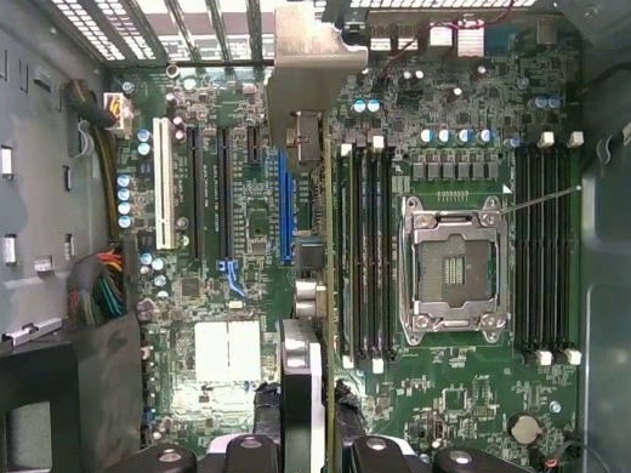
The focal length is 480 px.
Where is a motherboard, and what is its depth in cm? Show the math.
Location: (456, 272)
Edges: (139, 255), (577, 249)
Apparent span = √((577 − 139)² + (255 − 249)²) = 438 px
Real span ≈ 30.3 cm
Depth = focal length × real span ÷ apparent span = 480 × 30.3 ÷ 438 = 33.2 cm
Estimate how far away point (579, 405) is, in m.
0.337
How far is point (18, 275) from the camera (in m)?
0.214
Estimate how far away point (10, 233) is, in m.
0.209
